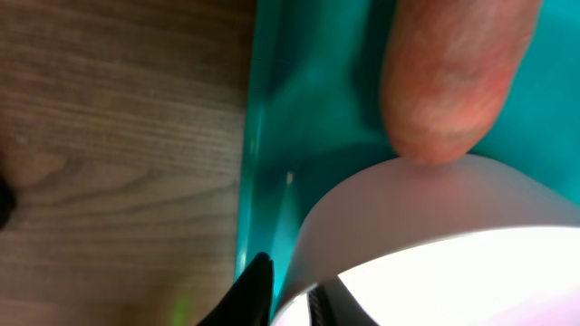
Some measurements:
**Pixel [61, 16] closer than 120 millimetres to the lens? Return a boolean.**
true

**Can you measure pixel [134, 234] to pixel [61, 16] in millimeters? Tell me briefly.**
About 96 millimetres apart.

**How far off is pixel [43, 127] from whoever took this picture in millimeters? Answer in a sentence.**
It's 106 millimetres away.

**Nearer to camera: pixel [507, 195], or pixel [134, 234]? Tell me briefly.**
Pixel [507, 195], I think.

